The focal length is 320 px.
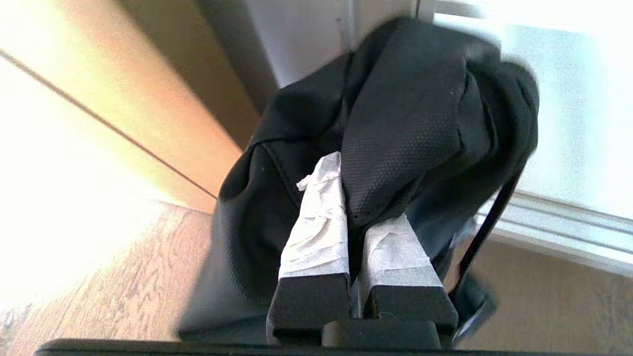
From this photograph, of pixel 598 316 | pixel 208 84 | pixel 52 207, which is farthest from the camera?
pixel 52 207

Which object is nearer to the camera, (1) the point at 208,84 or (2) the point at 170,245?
(1) the point at 208,84

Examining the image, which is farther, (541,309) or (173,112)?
(541,309)

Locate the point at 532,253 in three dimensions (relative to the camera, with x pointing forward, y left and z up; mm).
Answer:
(739, -501, -167)

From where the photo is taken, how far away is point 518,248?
0.746m

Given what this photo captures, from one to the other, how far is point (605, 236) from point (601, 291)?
13.2cm

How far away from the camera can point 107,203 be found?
3.045 feet

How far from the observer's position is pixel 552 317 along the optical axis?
2.274 ft

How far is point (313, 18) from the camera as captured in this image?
0.281 meters

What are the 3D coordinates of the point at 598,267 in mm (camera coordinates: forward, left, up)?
(710, -628, -192)

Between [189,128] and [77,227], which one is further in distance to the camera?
[77,227]

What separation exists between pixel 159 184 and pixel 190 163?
0.275 m

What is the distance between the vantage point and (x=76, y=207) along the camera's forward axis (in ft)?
3.059

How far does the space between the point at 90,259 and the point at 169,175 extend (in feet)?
1.845

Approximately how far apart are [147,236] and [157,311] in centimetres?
20.1

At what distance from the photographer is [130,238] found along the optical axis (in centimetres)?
88.0

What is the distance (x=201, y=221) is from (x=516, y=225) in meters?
0.768

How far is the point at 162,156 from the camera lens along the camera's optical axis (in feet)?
1.405

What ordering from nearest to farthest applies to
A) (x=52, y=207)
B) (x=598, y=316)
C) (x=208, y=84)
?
(x=208, y=84) < (x=598, y=316) < (x=52, y=207)

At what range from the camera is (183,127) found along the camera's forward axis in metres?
0.301

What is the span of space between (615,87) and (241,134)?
0.933 m

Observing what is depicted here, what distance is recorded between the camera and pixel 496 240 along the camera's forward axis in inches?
29.72

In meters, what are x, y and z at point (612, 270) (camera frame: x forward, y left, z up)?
(0.697, -0.649, -0.195)
